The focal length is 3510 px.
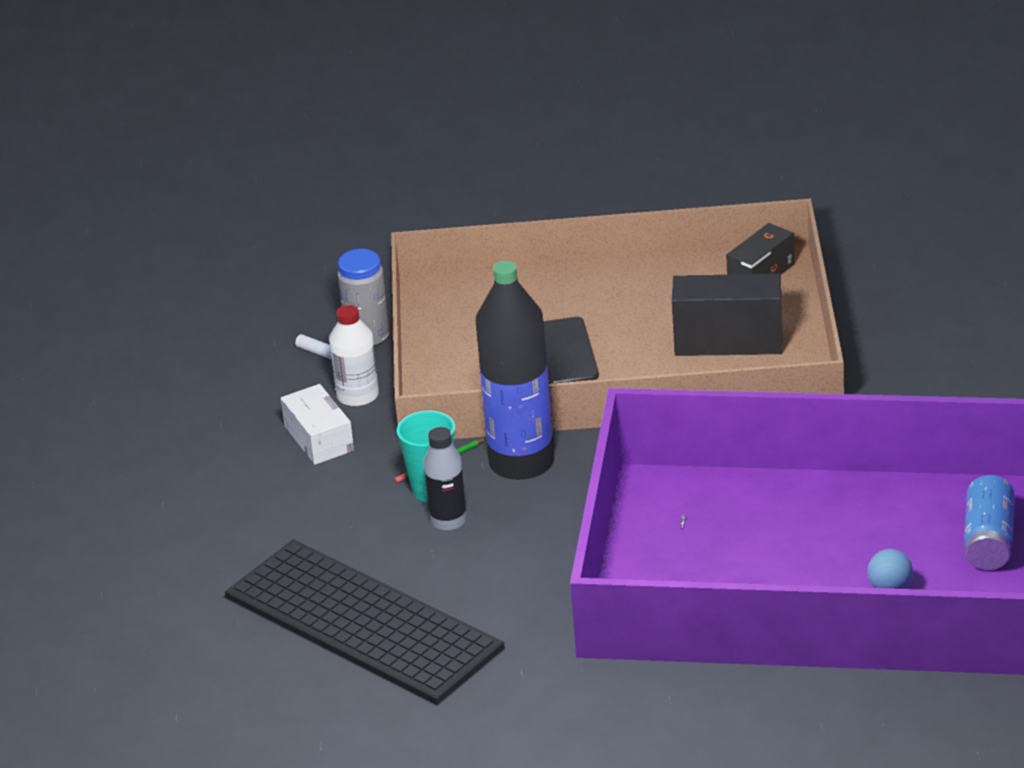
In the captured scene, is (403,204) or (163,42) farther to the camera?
(163,42)

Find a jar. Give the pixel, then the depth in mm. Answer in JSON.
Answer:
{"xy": [989, 522], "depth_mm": 4400}

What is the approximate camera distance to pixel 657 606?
4276mm

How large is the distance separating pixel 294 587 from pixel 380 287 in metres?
0.565

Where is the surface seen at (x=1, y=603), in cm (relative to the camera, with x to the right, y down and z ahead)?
(-65.7, 28.2, 451.0)

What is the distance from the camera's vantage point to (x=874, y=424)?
14.935ft

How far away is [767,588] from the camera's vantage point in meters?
4.239

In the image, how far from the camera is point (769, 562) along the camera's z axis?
4.462m

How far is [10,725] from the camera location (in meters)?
4.317

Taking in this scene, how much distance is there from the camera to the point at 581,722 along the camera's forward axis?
4.247 metres

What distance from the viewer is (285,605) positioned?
14.566 ft

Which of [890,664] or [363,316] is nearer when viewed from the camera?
[890,664]

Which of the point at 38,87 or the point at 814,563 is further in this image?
the point at 38,87

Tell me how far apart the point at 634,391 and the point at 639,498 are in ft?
0.460

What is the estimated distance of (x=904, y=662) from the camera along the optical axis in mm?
4275

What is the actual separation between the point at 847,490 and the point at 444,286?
0.747m

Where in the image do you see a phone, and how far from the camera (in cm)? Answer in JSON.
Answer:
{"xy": [569, 351], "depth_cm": 484.9}

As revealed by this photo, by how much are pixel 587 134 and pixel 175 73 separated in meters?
0.697

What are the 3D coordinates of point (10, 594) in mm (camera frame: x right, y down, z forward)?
(-647, 272, 4524)
